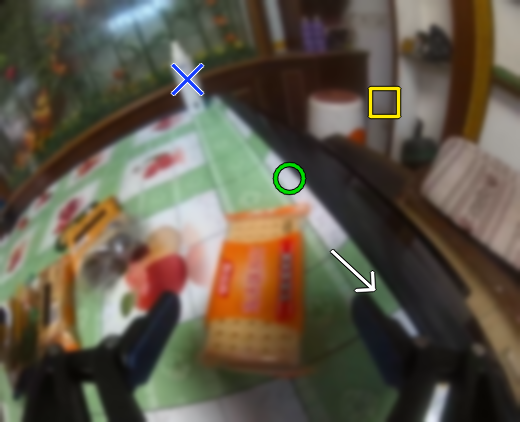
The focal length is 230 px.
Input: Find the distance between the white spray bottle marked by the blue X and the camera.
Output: 15.2 in
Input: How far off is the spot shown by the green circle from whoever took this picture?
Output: 8.1 in
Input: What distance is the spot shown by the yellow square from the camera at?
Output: 44.9 in
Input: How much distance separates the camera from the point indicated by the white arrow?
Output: 4.8 in
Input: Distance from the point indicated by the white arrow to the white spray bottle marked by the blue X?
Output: 18.0 in
